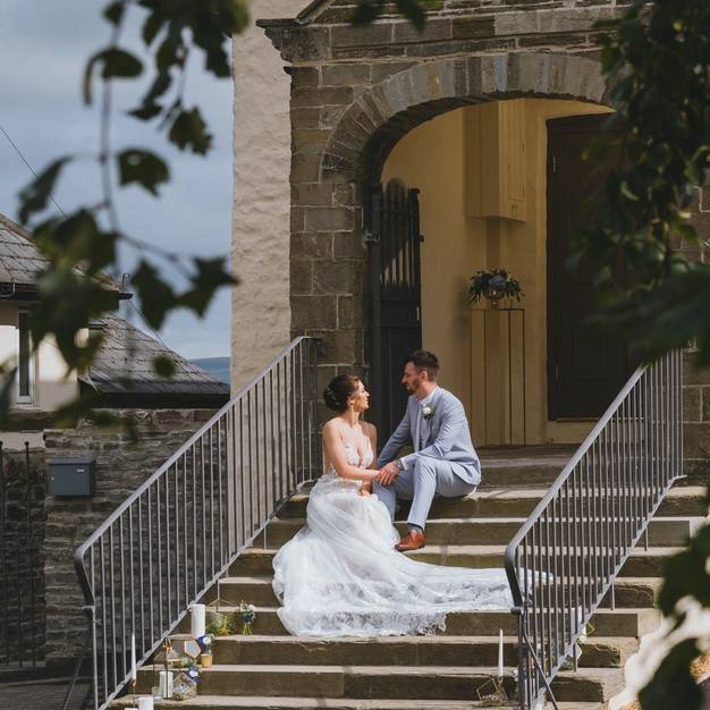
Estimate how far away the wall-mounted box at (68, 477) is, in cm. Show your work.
Endpoints: (48, 477), (94, 477)
Real size ≈ 33.1 cm
Size in the image = 94 - 48 = 46 px
Focal length ≈ 1660 px
Distance from the camera = focal length * real size / size in the image = 1660 * 33.1 / 46 = 1194.5 cm
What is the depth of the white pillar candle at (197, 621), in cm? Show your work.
Endpoints: (197, 603), (197, 639)
Real size ≈ 19.4 cm
Size in the image = 639 - 603 = 36 px
Distance from the camera = focal length * real size / size in the image = 1660 * 19.4 / 36 = 894.6 cm
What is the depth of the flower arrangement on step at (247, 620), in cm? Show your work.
Endpoints: (244, 601), (244, 635)
Real size ≈ 18.4 cm
Size in the image = 635 - 601 = 34 px
Distance from the camera = focal length * real size / size in the image = 1660 * 18.4 / 34 = 898.4 cm
